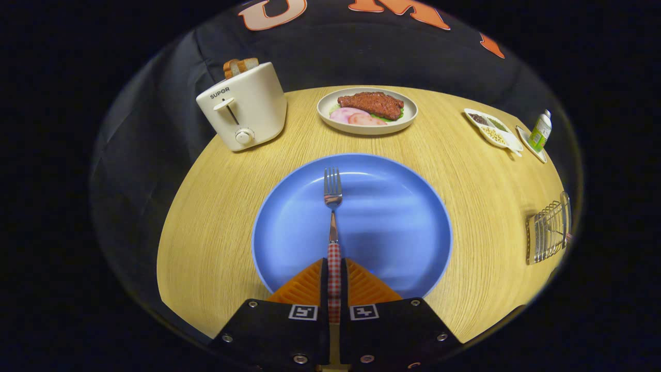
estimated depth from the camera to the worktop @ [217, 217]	0.219 meters
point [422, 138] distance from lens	0.259 meters
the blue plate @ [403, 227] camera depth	0.173 meters
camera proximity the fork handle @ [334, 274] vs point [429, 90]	the fork handle @ [334, 274]
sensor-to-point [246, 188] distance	0.244 meters
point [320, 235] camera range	0.180 meters
